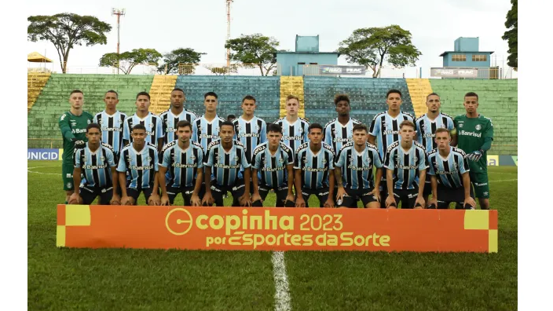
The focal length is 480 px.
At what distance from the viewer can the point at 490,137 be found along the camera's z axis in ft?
19.7

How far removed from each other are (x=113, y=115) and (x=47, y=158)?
1789 centimetres

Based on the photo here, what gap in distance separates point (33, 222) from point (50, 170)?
31.8ft

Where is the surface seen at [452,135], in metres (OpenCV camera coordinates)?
(2.25, -0.26, 6.07)

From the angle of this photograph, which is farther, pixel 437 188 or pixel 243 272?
pixel 437 188

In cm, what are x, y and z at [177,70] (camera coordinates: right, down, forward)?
(-963, -826, 4595)

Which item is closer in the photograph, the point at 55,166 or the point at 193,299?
the point at 193,299

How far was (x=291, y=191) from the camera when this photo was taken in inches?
217

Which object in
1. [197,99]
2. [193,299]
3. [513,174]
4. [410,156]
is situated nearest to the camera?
[193,299]

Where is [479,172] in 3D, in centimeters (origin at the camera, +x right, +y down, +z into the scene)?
(257, 21, 604)

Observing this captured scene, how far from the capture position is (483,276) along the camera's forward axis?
4195 millimetres

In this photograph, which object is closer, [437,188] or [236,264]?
[236,264]

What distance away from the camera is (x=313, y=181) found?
18.4 feet

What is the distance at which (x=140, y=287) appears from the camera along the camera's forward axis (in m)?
3.73

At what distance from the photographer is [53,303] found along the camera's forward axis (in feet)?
11.1

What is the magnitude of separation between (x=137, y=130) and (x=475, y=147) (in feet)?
13.7

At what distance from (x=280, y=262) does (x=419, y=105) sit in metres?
23.7

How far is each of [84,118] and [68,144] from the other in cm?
44

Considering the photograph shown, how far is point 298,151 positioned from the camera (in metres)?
5.55

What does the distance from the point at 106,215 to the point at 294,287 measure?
2.22m

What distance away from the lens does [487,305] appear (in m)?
3.50

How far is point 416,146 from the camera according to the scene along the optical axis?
5420 millimetres

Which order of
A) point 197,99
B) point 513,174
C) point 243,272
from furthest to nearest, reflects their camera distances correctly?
1. point 197,99
2. point 513,174
3. point 243,272
